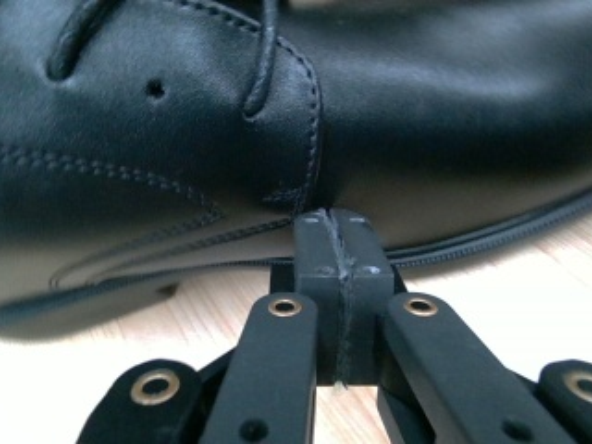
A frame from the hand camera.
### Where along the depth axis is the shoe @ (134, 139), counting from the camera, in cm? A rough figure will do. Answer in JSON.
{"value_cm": 8}

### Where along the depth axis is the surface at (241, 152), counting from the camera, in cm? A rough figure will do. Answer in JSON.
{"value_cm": 9}

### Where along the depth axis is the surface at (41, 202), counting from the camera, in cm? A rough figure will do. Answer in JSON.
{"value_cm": 8}

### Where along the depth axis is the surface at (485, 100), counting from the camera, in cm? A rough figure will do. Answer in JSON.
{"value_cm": 10}

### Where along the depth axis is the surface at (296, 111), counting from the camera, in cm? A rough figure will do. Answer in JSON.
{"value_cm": 9}

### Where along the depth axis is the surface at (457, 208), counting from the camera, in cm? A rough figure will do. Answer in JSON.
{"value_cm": 11}

